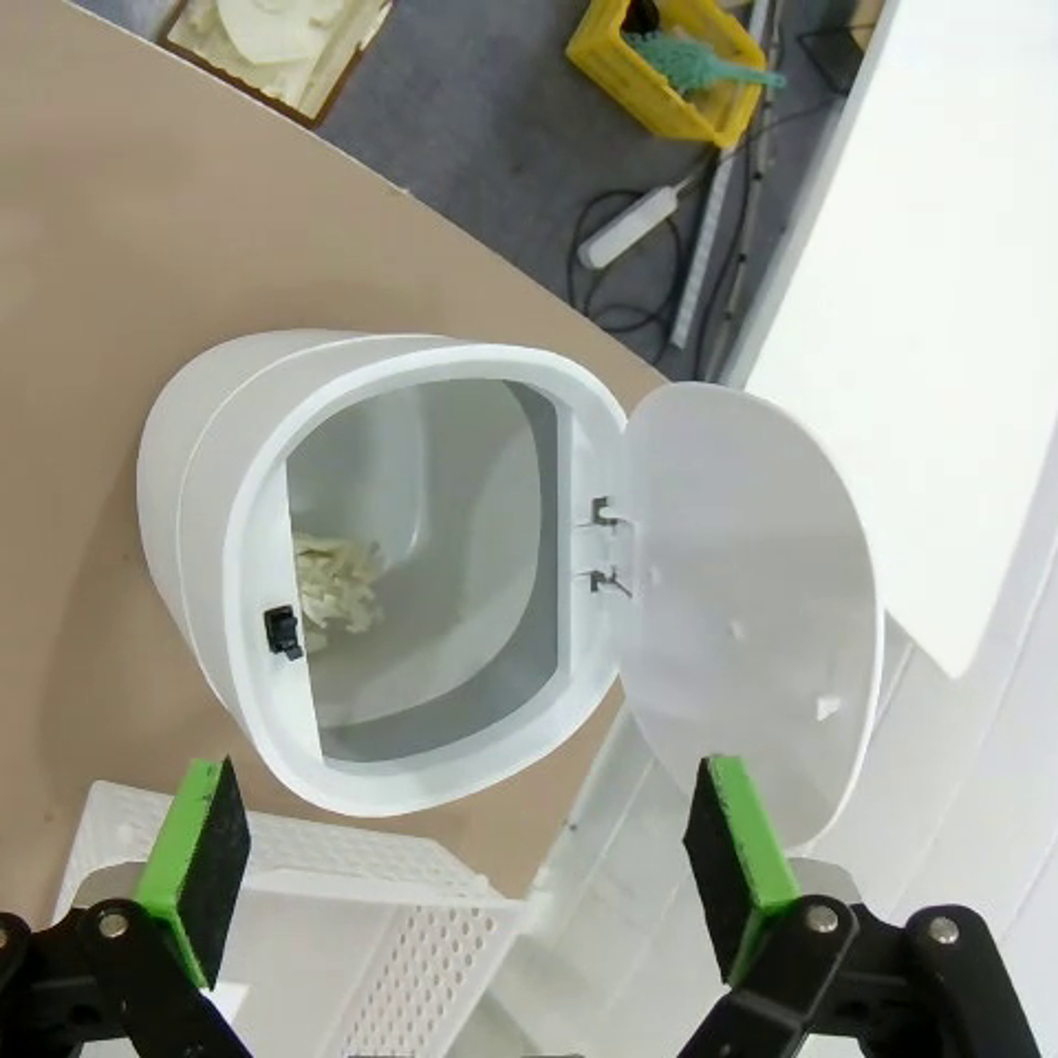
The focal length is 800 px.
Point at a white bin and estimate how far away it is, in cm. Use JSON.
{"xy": [223, 549], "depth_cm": 17.7}
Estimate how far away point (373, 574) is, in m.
0.349
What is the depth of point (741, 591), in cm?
18.0
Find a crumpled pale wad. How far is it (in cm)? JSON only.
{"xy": [342, 587], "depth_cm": 34.2}
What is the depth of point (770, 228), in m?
1.711
